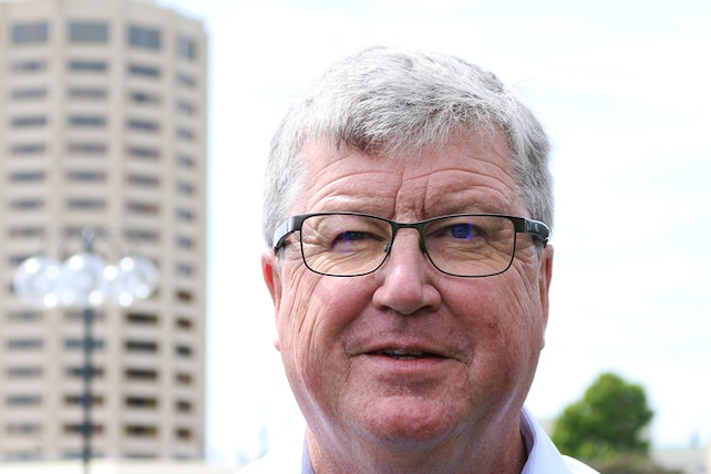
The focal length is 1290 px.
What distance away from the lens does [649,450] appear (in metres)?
67.4

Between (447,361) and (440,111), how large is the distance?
0.37m

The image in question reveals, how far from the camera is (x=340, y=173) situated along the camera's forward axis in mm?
1945

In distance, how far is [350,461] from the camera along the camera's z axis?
2.00 metres

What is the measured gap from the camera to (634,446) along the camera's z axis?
64872 millimetres

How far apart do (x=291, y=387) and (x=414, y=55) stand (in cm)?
55

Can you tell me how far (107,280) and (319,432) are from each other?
543 inches

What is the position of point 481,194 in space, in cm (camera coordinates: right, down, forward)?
(19, -6, 194)

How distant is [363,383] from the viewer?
1876 millimetres

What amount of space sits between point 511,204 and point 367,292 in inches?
10.7

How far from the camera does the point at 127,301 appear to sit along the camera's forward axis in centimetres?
1538

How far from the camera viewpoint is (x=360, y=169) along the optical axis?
1.93m

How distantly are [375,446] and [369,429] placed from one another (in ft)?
0.13

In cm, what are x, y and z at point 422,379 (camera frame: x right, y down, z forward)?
(10, 20, 185)

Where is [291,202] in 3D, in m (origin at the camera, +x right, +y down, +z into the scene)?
(-0.10, -0.05, 2.03)

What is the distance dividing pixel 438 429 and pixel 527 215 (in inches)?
14.9

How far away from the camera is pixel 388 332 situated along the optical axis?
6.10ft

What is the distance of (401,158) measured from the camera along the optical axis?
1913 mm
